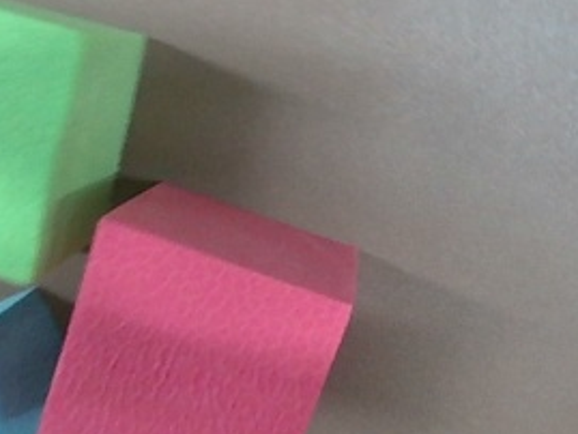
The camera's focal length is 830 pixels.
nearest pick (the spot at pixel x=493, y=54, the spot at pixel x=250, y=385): The spot at pixel x=250, y=385
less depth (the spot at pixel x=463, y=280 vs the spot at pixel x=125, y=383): The spot at pixel x=125, y=383
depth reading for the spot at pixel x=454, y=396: 24 cm
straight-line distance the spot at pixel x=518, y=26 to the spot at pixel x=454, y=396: 11 cm
